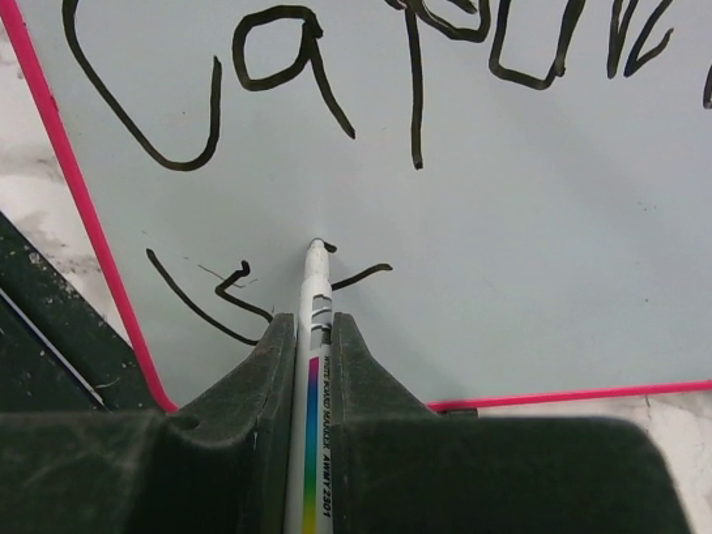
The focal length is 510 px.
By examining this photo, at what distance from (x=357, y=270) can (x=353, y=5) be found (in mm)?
92

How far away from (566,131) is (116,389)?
0.255m

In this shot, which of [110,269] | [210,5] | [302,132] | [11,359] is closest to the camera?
[210,5]

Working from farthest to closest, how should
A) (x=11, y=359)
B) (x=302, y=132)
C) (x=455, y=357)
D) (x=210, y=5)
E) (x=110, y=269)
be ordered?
1. (x=11, y=359)
2. (x=455, y=357)
3. (x=110, y=269)
4. (x=302, y=132)
5. (x=210, y=5)

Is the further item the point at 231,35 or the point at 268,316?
the point at 268,316

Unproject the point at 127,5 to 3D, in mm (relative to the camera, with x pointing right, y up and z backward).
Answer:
(-64, 73, -140)

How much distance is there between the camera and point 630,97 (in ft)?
0.545

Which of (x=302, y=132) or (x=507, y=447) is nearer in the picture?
(x=507, y=447)

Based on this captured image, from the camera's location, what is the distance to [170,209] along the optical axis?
176 millimetres

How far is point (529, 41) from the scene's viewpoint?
0.154 m

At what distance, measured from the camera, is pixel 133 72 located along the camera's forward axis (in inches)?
5.90

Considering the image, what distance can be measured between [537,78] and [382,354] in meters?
0.123

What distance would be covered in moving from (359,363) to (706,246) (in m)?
0.167

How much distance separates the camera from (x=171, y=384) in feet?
0.733

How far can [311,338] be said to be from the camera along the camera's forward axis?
13.2 centimetres

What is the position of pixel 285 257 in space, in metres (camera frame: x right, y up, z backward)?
(-0.026, 0.003, -0.191)

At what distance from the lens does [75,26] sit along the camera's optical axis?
142 millimetres

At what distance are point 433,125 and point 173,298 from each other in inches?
4.60

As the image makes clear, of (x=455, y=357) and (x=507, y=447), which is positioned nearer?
(x=507, y=447)

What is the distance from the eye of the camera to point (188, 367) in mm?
219

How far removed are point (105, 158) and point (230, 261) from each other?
5.5 centimetres

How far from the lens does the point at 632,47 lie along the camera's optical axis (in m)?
0.157

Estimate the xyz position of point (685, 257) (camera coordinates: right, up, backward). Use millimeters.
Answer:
(129, 4, -204)
